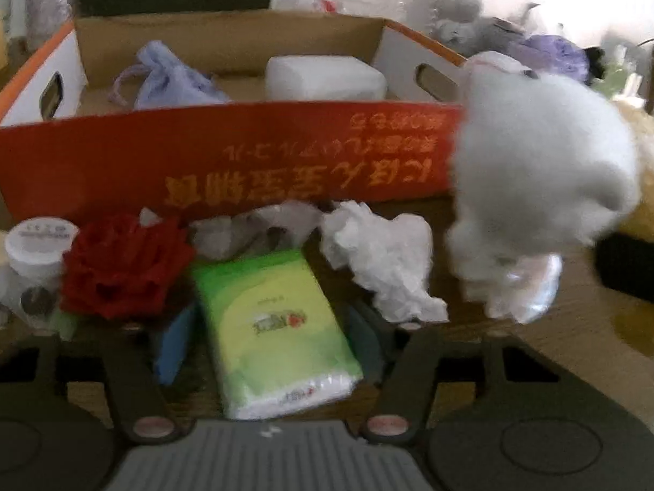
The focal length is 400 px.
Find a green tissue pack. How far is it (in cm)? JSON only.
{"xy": [281, 353], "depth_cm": 12.9}
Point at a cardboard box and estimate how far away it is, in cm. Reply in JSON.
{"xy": [73, 154], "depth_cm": 16.8}
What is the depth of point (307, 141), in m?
0.196
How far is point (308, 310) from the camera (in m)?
0.143
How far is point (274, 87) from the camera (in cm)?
32.2
